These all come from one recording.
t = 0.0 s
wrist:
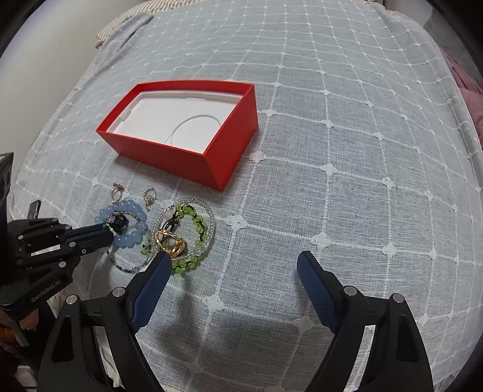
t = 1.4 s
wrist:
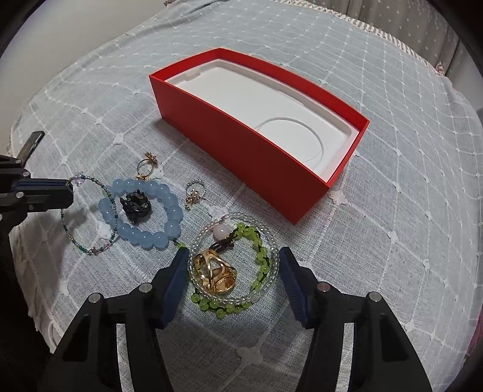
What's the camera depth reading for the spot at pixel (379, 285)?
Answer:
10.7 cm.
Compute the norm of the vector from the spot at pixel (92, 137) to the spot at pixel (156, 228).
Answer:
16.0 cm.
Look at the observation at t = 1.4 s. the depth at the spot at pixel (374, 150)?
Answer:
17.2 cm.
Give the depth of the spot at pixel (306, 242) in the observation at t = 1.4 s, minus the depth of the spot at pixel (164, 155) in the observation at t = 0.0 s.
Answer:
-2.4 cm.
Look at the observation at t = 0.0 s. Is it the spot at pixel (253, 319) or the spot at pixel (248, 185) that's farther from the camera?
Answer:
The spot at pixel (248, 185).
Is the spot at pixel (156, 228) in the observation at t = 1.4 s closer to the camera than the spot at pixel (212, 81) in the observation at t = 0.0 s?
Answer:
Yes.
